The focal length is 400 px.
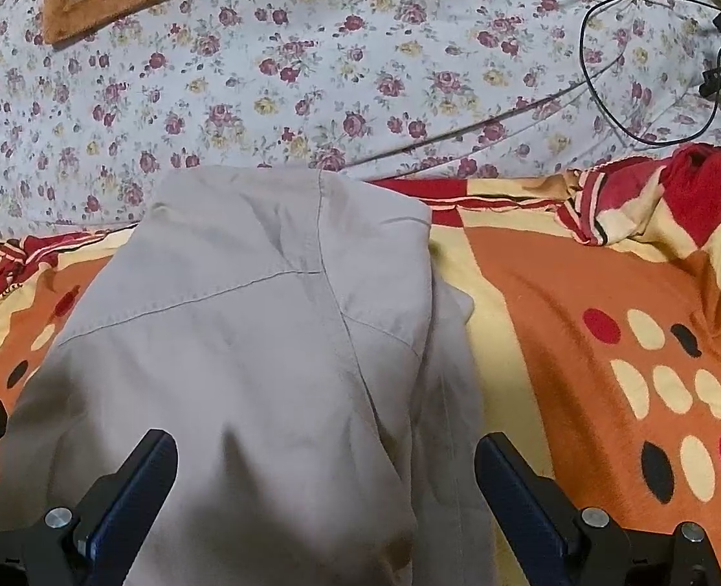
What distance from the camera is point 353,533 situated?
0.10 metres

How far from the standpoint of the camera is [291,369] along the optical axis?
5.87 inches

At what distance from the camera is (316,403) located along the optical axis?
138 millimetres

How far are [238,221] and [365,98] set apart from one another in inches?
10.28

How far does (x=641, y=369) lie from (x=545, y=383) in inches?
2.79

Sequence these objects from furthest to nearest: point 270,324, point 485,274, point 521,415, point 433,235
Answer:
1. point 433,235
2. point 485,274
3. point 521,415
4. point 270,324

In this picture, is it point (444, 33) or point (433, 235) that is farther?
point (444, 33)

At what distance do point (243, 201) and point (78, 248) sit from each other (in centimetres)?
38.0

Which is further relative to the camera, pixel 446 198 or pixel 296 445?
pixel 446 198

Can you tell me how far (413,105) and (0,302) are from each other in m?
0.57

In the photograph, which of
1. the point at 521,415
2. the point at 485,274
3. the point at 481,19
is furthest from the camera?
the point at 481,19

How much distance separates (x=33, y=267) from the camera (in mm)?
443

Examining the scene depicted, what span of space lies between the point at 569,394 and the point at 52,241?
2.172 ft

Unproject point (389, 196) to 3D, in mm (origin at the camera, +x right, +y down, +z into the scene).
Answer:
(17, -57, 230)

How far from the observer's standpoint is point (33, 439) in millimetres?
131

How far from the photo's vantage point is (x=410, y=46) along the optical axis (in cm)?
39.2

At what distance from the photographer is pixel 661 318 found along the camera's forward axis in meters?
0.23

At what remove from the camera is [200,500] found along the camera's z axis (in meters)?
0.12

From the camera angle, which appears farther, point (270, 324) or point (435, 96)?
point (435, 96)

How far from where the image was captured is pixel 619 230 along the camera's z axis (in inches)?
12.21

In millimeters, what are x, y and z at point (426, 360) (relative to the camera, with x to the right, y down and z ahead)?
(31, 31, 180)

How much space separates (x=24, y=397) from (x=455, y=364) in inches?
8.81

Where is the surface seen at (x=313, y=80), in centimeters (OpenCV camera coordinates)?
(-4.7, -24.0, 40.1)
